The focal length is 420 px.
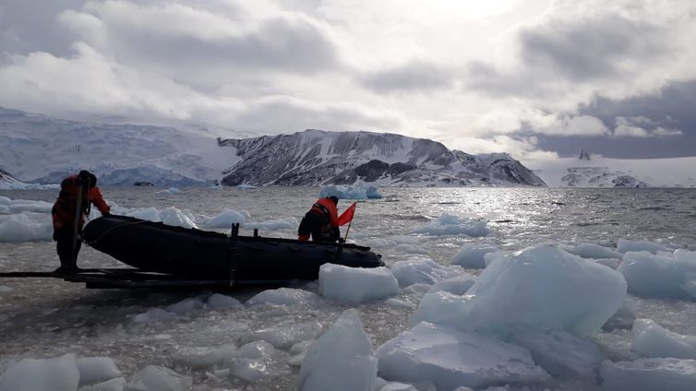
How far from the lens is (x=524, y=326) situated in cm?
459

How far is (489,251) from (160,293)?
7278 mm

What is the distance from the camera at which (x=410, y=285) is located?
752 centimetres

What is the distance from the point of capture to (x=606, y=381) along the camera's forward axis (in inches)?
150

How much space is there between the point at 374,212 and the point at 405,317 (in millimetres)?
28772

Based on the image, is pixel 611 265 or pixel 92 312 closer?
pixel 92 312

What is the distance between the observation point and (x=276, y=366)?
157 inches

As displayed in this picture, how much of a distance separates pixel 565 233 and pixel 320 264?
15567 millimetres

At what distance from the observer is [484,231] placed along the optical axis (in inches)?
675

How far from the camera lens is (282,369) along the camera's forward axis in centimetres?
394

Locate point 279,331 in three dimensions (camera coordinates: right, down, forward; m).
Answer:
(-0.78, 1.55, 4.80)

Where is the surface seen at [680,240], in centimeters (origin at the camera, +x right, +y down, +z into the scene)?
(1335, 180, 1692)

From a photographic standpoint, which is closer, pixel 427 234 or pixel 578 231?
pixel 427 234

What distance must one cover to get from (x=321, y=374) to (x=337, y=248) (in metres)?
4.66

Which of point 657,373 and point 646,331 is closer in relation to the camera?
point 657,373

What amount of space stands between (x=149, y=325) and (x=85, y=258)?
6.16 m

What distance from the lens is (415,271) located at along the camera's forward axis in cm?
790

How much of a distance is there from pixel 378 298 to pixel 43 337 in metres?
4.35

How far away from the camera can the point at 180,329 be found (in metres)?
5.03

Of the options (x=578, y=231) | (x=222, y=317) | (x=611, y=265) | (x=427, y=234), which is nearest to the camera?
(x=222, y=317)

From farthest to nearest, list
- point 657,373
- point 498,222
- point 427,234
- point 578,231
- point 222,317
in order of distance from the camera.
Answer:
point 498,222
point 578,231
point 427,234
point 222,317
point 657,373

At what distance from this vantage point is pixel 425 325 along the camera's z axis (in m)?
4.54

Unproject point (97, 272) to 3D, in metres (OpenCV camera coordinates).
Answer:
(-3.80, 1.17, 6.39)
